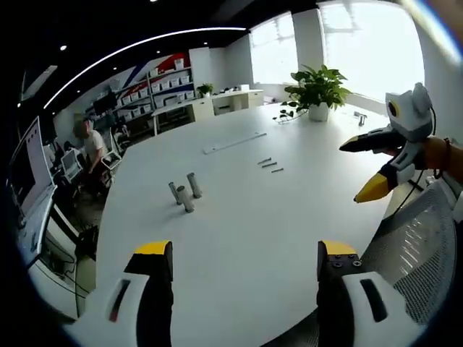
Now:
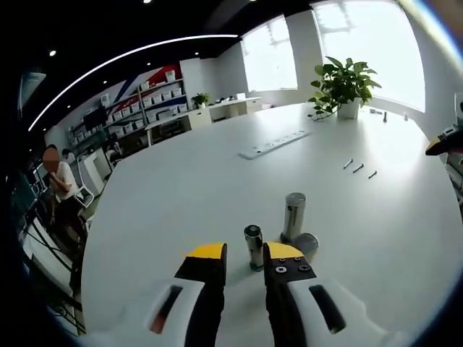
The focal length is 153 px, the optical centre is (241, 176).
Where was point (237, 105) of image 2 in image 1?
[240, 96]
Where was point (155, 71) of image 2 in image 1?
[164, 58]
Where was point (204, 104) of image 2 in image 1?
[208, 93]
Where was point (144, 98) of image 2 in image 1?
[152, 84]
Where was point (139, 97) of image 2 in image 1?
[147, 83]
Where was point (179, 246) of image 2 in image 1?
[155, 195]
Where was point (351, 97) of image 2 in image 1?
[317, 102]
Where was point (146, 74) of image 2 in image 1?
[156, 61]
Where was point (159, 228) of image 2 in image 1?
[148, 187]
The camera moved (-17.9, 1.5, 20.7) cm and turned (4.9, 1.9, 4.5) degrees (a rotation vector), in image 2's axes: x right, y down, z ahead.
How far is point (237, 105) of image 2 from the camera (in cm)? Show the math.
Same point in image 1: (240, 96)
Lens distortion: too large to triangulate
Depth ≈ 324.2 cm
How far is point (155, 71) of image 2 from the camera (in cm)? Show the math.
Same point in image 1: (164, 58)
Lens distortion: too large to triangulate
Depth ≈ 368.1 cm
